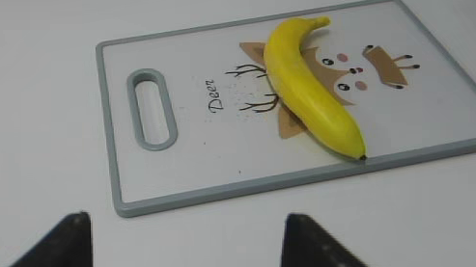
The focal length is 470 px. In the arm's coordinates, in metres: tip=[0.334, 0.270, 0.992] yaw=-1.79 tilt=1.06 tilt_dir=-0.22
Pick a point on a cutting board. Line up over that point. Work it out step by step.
Cutting board: at (155, 186)
Spot straight below the gripper: below the picture
Offset right in the picture ~ -0.021 m
Offset up in the picture ~ 0.169 m
Picture right, in the arm's axes = (cos(yaw), sin(yaw)) = (cos(-1.79), sin(-1.79)) = (-0.217, -0.976)
Picture up, in the arm's axes = (-sin(yaw), cos(yaw)) = (0.976, -0.217)
Move = offset right * picture right + offset up * picture up = -0.021 * (-0.217, -0.976) + 0.169 * (0.976, -0.217) = (0.170, -0.016) m
Target = tip + move = (0.334, 0.270) + (0.170, -0.016) = (0.504, 0.254) m
Length of the move = sqrt(0.170**2 + (-0.016)**2) = 0.171 m
Lined up before the move (within 0.02 m)? 0.171 >= 0.02, so no
